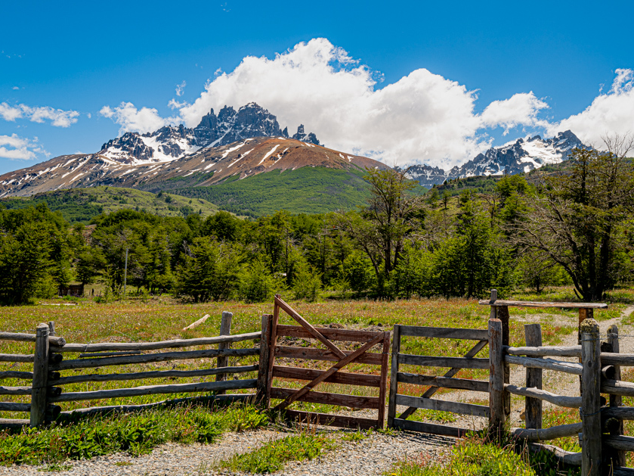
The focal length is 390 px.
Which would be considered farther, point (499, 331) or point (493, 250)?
point (493, 250)

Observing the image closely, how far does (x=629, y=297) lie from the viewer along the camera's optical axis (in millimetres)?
31689

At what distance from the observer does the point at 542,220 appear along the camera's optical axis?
30.0 metres

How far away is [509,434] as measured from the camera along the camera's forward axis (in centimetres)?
677

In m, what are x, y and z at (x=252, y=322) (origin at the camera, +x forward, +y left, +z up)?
(21.66, 3.49, -4.63)

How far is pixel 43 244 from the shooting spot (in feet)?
183

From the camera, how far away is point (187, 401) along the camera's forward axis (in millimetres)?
8564

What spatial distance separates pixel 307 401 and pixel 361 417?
132cm

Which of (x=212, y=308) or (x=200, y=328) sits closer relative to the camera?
(x=200, y=328)

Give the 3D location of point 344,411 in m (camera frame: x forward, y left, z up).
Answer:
(9.75, -0.70, -4.37)

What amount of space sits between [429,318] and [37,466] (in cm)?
1926

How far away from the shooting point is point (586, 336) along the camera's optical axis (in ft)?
16.5

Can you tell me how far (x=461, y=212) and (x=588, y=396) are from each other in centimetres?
7702

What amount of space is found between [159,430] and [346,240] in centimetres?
5058

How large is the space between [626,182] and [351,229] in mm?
23603

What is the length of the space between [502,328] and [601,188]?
28.8 meters

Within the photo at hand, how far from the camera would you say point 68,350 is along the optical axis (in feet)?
26.2

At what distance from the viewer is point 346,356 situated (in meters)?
8.45

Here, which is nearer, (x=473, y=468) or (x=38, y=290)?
(x=473, y=468)

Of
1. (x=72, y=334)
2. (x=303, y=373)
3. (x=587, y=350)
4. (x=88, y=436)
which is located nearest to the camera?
(x=587, y=350)

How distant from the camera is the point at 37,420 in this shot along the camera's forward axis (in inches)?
299

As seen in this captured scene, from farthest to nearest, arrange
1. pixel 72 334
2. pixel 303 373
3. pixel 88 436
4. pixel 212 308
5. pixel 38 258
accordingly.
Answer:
pixel 38 258, pixel 212 308, pixel 72 334, pixel 303 373, pixel 88 436

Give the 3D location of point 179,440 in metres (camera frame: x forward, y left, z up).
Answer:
(7.09, 2.43, -3.60)
